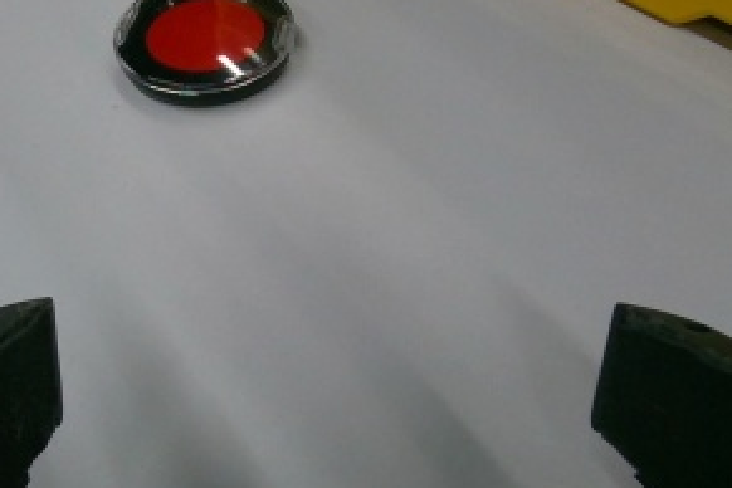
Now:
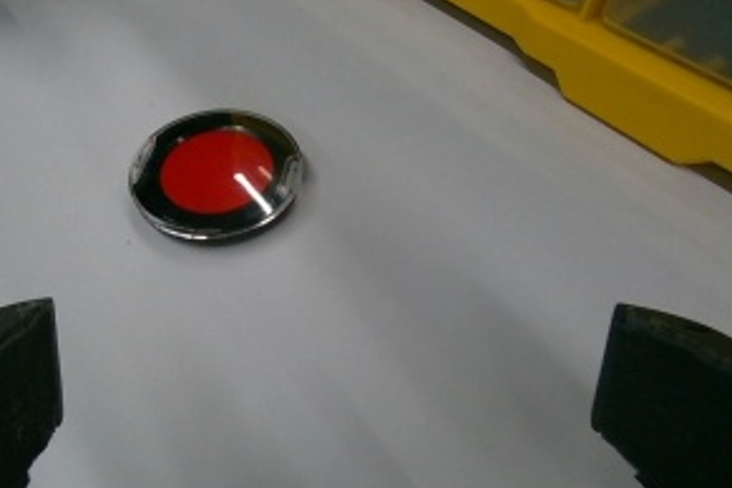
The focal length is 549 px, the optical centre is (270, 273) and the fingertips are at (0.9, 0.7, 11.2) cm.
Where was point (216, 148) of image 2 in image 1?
[204, 14]
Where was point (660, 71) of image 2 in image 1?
out of view
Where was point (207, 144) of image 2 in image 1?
[195, 11]
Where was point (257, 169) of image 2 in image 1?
[247, 35]
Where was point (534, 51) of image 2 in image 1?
out of view
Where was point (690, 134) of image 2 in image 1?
out of view
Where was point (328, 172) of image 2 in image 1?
[321, 40]
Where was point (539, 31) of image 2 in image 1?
out of view
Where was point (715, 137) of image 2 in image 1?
out of view
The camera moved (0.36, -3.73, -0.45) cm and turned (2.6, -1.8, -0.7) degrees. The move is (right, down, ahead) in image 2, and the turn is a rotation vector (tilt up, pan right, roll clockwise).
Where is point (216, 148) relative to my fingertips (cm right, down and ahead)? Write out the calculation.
In image 1: (204, 14)
Lens distortion: small
With the camera's turn undone = (204, 14) rotated by (-2.6, 1.8, 0.7) degrees = (226, 44)
Parallax in y = 44 - 148 = -104 px
Pixels from centre = 44 - 273 = -229 px
Depth = (focal length * move down - pixels from centre * move ahead) / parallax = (549 * (-3.73) - (-229) * (-0.45)) / (-104) = (-2047.77 - 103.05) / (-104) = -2150.82 / (-104) = 20.7 cm
Right of the camera = (x - centre x) * depth / focal length = (216 - 270) * 20.7 / 549 = -2.0 cm
Down from the camera = (y - centre y) * depth / focal length = (148 - 273) * 20.7 / 549 = -4.7 cm
From the fingertips = (right, down, depth) - fingertips = (-2.0, -4.7, 20.7) - (0.9, 0.7, 11.2) = (-2.9, -5.4, 9.5) cm
Is that point where the fingertips would close? no
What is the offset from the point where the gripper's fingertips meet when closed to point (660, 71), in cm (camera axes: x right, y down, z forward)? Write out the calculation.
In image 1: out of view, so can't triangulate
Estimated depth: about 18.6 cm
Right of the camera: about 13.4 cm
Down from the camera: about -6.9 cm
From the fingertips = (right, down, depth) - fingertips = (13.4, -6.9, 18.6) - (0.9, 0.7, 11.2) = (12.5, -7.6, 7.4) cm
Is that point where the fingertips would close? no
